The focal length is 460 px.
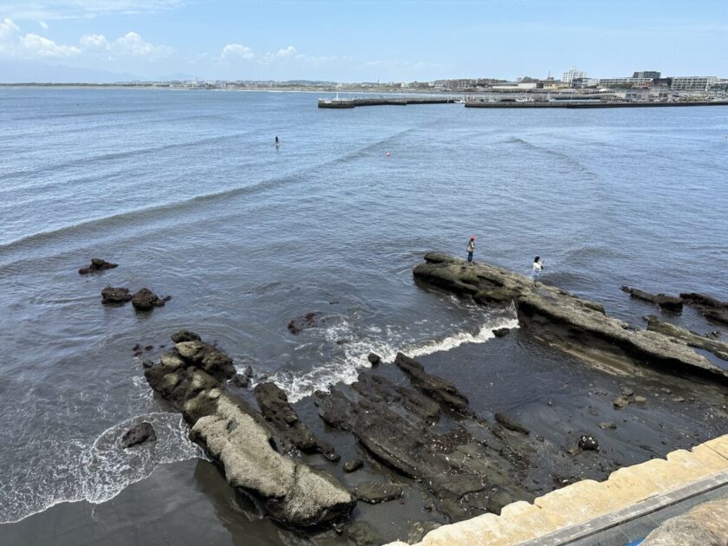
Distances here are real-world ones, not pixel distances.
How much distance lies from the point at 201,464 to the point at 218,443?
1345 mm

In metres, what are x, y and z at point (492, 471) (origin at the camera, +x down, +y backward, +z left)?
(5.99, -13.92, -3.87)

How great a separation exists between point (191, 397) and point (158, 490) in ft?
12.0

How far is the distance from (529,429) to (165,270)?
23.1 metres

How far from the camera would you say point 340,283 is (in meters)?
27.8

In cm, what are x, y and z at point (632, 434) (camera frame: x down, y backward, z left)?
(550, -1574, -913)

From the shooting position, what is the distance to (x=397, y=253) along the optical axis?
32656 millimetres

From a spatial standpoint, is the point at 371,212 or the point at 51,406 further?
the point at 371,212

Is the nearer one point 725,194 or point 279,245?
point 279,245

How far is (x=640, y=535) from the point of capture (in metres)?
9.27

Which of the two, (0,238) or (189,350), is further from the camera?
(0,238)

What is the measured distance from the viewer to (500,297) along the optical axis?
24406 mm

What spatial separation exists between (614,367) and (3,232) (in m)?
40.6

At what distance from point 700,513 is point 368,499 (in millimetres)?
7984

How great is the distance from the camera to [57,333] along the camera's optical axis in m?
22.3

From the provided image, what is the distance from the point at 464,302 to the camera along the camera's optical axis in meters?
25.4

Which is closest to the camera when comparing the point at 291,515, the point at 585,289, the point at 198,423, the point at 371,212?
the point at 291,515

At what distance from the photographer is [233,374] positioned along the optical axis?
18.9m

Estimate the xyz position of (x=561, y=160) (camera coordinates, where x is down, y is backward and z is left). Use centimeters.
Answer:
(-1628, -6712, -2861)

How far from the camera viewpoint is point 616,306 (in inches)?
998

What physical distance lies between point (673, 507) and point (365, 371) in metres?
11.4

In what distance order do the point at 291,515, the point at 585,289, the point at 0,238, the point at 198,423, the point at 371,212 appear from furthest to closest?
the point at 371,212 > the point at 0,238 > the point at 585,289 > the point at 198,423 > the point at 291,515

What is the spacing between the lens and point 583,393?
18031 mm
